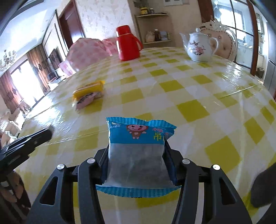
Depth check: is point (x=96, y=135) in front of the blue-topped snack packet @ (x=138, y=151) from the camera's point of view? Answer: no
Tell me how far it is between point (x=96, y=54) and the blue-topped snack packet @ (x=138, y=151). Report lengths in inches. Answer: It's about 52.2 in.
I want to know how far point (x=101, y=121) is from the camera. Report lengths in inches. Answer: 8.8 in from the camera.
